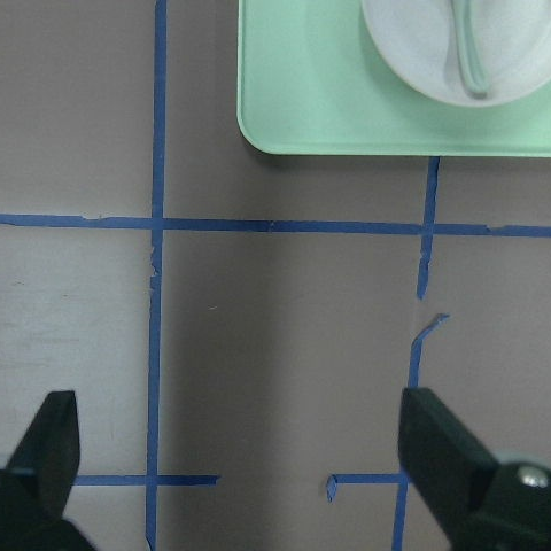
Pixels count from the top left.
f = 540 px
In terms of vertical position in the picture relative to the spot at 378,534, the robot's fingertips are further up.
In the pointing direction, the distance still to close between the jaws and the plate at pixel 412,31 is 12.7 inches.
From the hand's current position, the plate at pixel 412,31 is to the right.
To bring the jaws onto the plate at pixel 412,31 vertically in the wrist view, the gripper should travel 6.8 inches up.
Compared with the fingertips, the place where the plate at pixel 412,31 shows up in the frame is higher.
